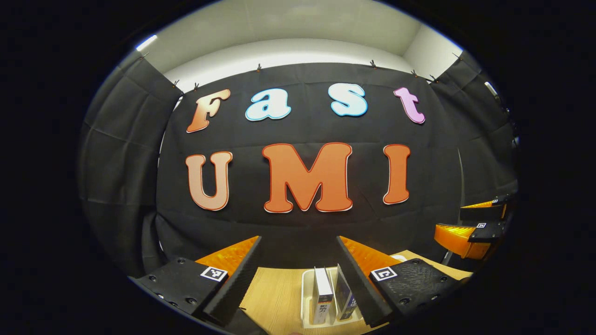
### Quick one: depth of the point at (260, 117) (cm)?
65.4

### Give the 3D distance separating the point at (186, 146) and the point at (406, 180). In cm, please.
120.0

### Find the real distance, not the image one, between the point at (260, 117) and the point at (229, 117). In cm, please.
18.6

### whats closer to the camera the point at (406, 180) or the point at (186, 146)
point at (406, 180)

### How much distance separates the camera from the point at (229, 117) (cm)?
68.1

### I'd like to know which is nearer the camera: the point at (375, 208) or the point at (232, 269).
point at (232, 269)

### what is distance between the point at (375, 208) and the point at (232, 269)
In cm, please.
65.1

